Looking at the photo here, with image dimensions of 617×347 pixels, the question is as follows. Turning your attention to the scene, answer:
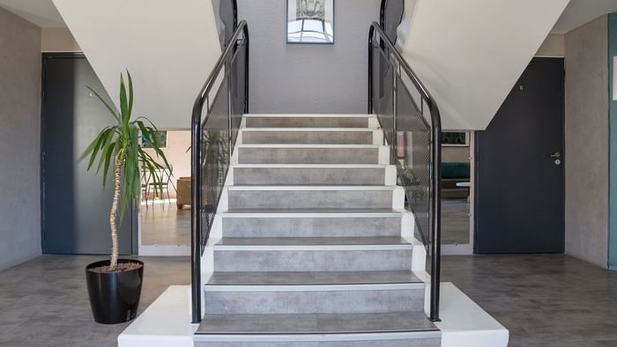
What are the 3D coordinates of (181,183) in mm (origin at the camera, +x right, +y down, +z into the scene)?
(-1483, 118, 5543)

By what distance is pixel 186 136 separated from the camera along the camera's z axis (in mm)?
5652

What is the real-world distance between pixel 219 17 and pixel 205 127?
173cm

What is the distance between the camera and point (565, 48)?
19.0ft

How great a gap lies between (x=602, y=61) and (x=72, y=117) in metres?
6.03

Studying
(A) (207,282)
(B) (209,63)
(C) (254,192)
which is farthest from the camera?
(B) (209,63)

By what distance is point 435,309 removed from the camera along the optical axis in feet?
8.89

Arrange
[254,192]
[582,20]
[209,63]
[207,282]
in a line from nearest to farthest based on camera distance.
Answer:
[207,282], [254,192], [209,63], [582,20]

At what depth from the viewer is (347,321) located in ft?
8.93

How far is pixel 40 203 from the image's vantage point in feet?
18.7

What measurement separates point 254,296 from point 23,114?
4.12 metres

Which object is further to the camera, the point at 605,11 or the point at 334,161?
the point at 605,11

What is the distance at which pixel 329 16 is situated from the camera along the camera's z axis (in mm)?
5953

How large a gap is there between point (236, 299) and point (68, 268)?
10.1ft

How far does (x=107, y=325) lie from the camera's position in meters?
3.27

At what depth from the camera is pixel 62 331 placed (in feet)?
10.4

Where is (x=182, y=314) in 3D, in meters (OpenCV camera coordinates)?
(-0.76, 0.85, 2.86)

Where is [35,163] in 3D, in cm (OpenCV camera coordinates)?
(-321, -12, 561)

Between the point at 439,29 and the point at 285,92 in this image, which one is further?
the point at 285,92

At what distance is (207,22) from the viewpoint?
4.03 metres

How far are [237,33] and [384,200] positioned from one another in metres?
1.88

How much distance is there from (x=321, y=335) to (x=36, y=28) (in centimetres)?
514

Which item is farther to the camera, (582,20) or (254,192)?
(582,20)
